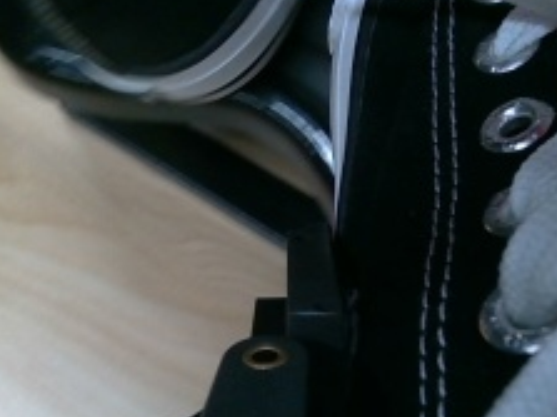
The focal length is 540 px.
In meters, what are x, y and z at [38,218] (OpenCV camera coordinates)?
(-0.123, 0.005, 0.286)

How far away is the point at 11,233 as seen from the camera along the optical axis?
284 mm

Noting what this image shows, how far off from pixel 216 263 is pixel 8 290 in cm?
10.3

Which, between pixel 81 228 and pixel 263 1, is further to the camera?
pixel 81 228

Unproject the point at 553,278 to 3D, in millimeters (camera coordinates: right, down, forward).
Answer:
(33, 9, 64)

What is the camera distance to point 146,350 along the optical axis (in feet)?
0.87

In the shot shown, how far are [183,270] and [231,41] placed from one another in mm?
158

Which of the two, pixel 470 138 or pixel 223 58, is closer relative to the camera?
pixel 470 138

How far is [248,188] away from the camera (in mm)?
276

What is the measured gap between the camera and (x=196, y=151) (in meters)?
0.28

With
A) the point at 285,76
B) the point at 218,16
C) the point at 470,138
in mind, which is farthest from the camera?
the point at 285,76

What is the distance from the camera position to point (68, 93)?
190mm

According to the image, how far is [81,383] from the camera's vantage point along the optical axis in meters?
0.26

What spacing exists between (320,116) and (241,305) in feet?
0.43

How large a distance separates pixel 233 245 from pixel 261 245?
0.046 feet

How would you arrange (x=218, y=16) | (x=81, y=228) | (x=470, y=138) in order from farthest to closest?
(x=81, y=228)
(x=218, y=16)
(x=470, y=138)

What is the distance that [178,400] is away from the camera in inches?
10.13

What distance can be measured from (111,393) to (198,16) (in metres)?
0.19

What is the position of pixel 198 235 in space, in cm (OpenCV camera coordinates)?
(-4.1, 1.4, 28.2)

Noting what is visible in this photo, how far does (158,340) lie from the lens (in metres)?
0.27

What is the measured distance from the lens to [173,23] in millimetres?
132

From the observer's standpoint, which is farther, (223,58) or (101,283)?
(101,283)

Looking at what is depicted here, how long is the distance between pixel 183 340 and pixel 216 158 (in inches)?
3.64
